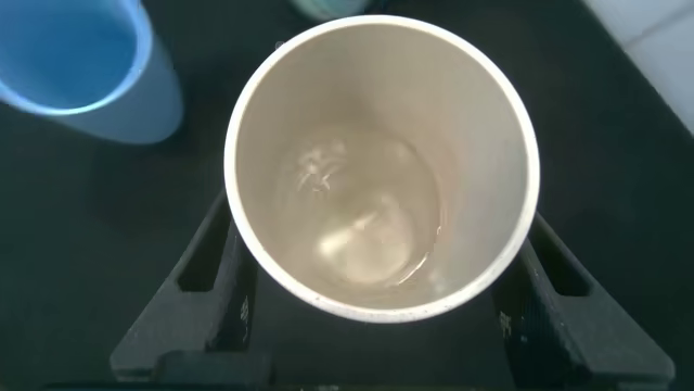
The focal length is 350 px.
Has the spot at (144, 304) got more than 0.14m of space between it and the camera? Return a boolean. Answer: true
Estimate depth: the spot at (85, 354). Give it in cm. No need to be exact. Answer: 25cm
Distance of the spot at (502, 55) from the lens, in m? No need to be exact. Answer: 0.33m
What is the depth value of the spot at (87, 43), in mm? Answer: 227mm
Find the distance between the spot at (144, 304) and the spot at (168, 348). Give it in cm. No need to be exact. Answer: 23cm
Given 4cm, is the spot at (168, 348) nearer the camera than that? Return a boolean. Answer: false
